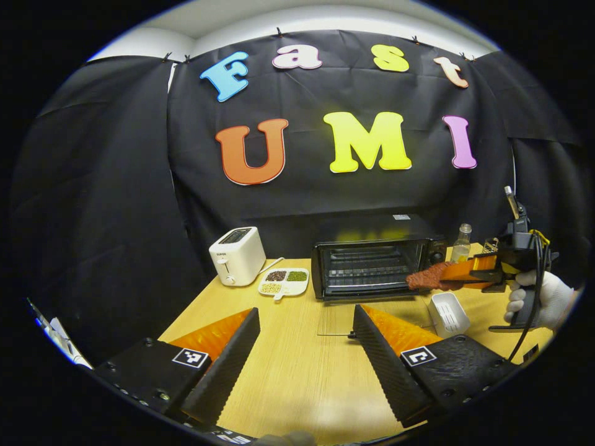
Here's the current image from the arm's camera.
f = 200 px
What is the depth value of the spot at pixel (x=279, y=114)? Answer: 0.675 m.
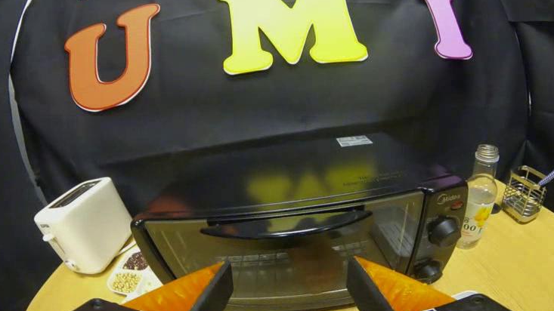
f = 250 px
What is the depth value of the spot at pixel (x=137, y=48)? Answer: 0.452 m.
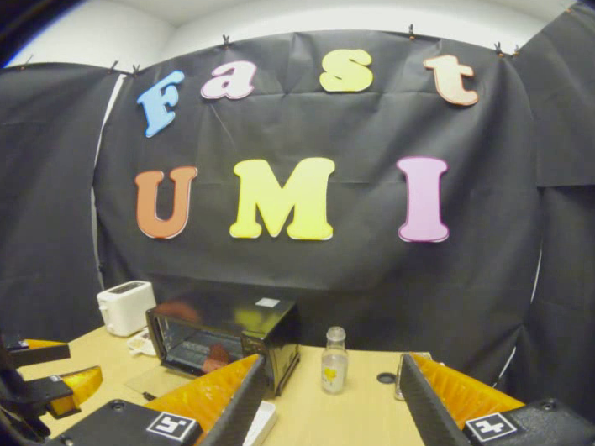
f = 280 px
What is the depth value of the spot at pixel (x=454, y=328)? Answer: 0.699 m.
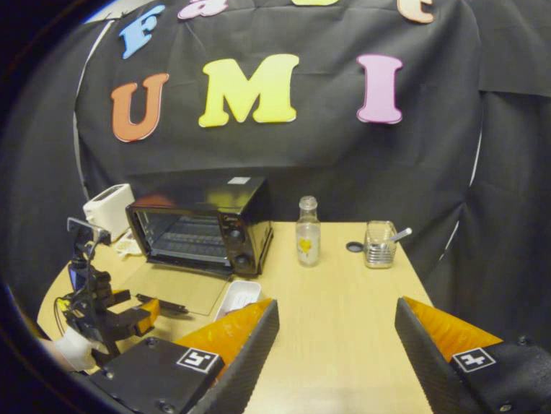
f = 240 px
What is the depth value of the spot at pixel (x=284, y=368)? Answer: 0.295 m.
